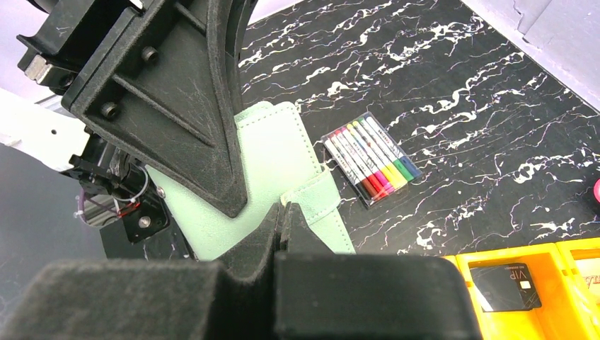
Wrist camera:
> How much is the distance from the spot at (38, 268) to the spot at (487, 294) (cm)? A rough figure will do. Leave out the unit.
68
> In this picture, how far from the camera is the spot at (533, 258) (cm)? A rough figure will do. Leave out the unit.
37
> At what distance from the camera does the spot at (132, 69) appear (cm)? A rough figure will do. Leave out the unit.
13
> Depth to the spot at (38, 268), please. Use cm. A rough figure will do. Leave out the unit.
50
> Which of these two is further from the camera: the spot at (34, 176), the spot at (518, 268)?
spot at (34, 176)
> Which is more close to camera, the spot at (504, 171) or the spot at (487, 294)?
spot at (487, 294)
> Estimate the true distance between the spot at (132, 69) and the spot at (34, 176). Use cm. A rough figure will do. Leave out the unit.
63
